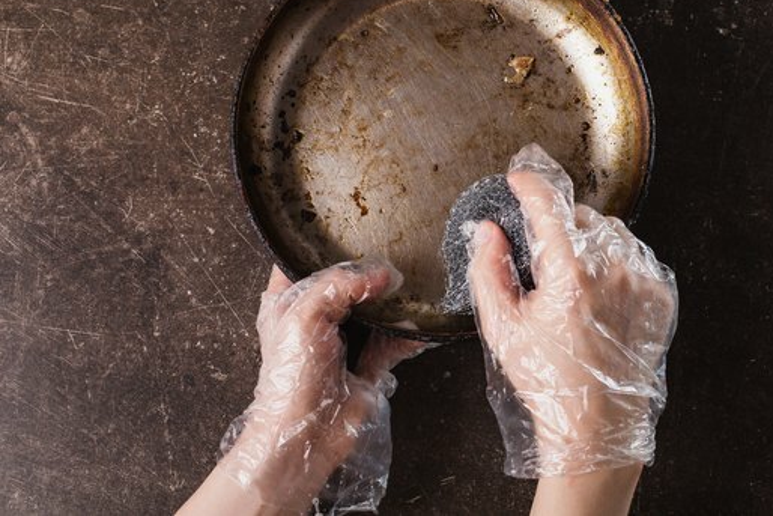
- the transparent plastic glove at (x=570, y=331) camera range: 53 cm
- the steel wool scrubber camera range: 57 cm
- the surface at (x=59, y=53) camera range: 65 cm
